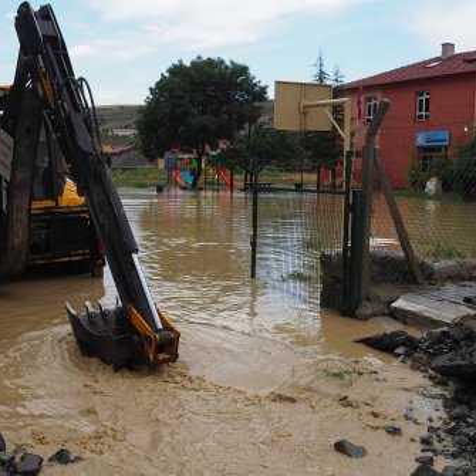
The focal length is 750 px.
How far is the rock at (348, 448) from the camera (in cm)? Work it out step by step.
Endpoints: (334, 442), (366, 455)
True size ~ 21.2 cm
Size in pixels = sqrt((366 - 334)**2 + (455 - 442)**2) = 35 px
Depth = focal length * true size / size in pixels = 750 * 21.2 / 35 = 454.3 cm
